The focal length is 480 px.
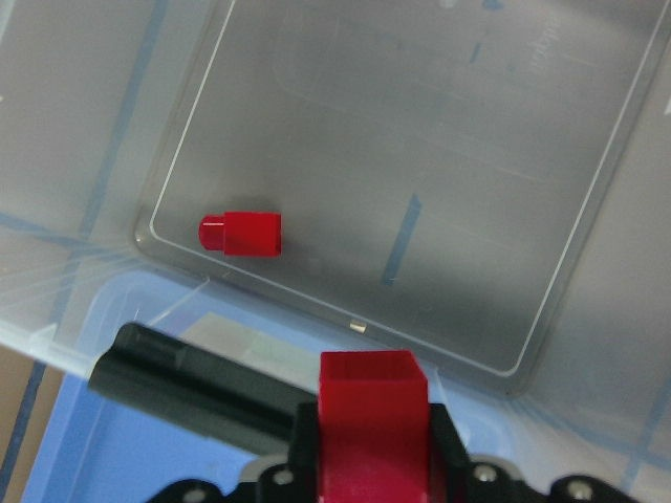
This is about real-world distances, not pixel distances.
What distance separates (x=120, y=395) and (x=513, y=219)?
293 millimetres

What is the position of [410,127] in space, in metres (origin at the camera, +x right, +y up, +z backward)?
(0.054, 0.094, -0.368)

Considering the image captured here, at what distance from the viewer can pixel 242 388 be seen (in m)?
0.22

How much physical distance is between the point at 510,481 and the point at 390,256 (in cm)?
26.8

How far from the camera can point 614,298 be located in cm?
36.9

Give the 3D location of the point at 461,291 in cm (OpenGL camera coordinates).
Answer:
(9.4, -3.2, -37.5)

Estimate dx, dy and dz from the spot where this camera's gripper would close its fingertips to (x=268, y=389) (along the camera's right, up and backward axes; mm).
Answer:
(-44, -3, -56)

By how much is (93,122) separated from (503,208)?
320 mm

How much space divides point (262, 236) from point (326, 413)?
0.22 meters

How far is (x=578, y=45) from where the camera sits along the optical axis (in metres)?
0.36

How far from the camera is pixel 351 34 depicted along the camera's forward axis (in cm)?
36.5

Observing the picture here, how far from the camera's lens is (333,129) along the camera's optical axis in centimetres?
36.9

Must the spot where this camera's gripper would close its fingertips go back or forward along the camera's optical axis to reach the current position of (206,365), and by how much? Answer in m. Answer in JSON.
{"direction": "forward", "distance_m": 0.057}

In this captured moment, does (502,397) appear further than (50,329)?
Yes

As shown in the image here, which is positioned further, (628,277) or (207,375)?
(628,277)

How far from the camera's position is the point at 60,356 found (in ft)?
0.71

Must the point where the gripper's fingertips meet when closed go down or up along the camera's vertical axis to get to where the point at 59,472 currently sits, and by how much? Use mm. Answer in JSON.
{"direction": "down", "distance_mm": 112}

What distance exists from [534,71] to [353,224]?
178 mm

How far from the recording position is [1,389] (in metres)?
0.39

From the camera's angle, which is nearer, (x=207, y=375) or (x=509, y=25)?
(x=207, y=375)

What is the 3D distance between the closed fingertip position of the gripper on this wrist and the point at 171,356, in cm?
10.5

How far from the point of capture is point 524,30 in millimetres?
364

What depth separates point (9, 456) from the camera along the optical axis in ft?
1.28

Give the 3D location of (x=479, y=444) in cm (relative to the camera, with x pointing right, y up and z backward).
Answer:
(8.2, -11.4, -28.4)

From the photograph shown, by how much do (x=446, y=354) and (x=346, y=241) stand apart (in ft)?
0.39
